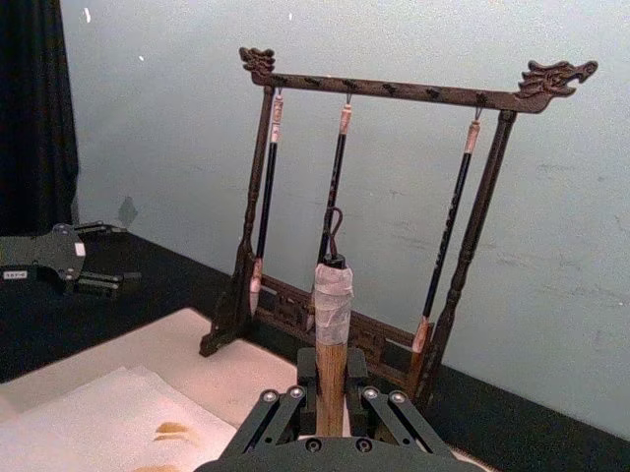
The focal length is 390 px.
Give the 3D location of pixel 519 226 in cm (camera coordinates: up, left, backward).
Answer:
(1.2, -24.9, -46.6)

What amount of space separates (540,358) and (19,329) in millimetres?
663

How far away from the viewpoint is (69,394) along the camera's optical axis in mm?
394

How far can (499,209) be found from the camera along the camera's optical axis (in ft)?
1.553

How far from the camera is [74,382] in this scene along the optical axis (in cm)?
41.5

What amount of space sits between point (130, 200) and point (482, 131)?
2.378 ft

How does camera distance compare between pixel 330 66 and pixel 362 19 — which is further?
pixel 330 66

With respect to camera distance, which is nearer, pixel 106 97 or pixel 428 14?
pixel 428 14

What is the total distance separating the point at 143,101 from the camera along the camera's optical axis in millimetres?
774

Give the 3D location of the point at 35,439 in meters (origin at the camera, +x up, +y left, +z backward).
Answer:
(-0.179, 0.244, -0.339)

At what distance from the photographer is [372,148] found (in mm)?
545

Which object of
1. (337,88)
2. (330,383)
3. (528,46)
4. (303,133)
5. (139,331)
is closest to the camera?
(330,383)

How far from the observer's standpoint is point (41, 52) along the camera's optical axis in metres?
0.841

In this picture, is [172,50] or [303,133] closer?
[303,133]

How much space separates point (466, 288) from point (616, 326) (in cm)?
16.4

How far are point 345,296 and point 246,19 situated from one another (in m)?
0.614

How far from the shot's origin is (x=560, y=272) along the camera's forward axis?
1.482 ft

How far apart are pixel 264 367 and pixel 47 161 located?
77.0cm

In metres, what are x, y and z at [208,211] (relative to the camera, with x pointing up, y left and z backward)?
(0.046, 0.198, -0.735)

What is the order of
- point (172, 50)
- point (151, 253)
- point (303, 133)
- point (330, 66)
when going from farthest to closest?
point (151, 253) → point (172, 50) → point (303, 133) → point (330, 66)

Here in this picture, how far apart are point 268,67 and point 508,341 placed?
44.7cm

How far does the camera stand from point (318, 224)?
615 millimetres

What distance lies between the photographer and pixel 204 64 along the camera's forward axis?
0.675 meters
